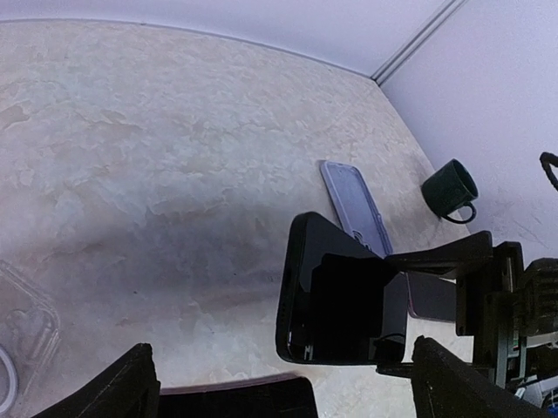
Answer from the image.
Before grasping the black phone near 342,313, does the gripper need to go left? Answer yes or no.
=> No.
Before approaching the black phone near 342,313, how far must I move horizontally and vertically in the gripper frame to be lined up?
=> Right 3.0 cm; down 2.5 cm.
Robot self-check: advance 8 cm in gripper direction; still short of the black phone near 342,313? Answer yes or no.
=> No.
